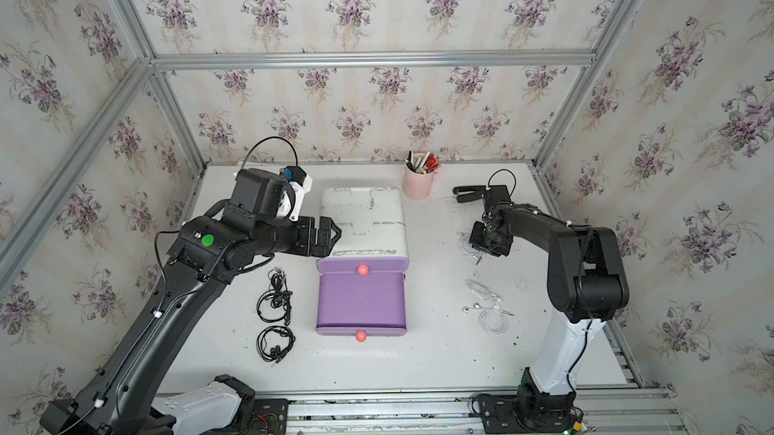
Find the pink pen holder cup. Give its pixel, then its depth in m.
(419, 171), 1.044 m
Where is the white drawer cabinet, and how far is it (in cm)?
(371, 221), 79.5 cm
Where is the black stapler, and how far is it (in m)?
(463, 193), 1.118 m
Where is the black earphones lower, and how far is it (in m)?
(272, 342), 0.851 m
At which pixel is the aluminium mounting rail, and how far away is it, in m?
(407, 419), 0.758 m
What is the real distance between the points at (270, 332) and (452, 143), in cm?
82.6
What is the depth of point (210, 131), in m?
1.164
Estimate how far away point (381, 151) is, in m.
1.252
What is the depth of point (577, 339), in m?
0.570
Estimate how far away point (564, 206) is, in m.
1.159
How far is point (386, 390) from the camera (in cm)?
79.8
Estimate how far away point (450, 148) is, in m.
1.244
